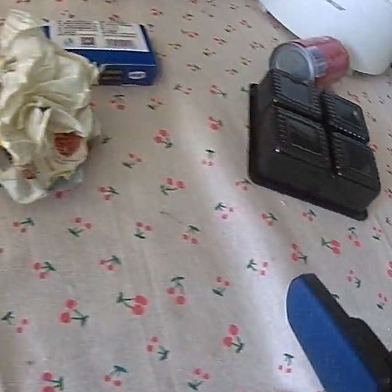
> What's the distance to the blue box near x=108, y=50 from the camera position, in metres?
Approx. 0.280 m.
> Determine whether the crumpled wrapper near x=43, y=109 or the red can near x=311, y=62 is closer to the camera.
The crumpled wrapper.
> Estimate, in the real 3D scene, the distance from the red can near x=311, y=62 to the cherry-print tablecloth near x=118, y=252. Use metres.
Approx. 0.232 m.
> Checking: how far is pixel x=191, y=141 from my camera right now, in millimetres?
Approx. 284 mm.
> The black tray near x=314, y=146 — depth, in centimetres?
Approx. 26.8 cm.
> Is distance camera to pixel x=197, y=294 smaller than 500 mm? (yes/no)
Yes.
